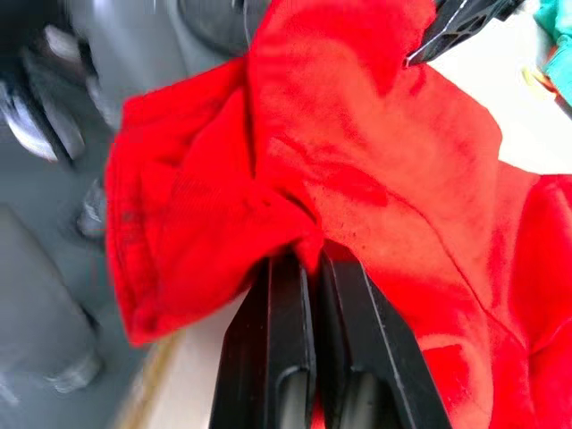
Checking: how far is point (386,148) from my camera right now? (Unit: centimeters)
12.4
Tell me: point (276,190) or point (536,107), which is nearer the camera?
point (276,190)
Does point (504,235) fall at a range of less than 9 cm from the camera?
Nope.
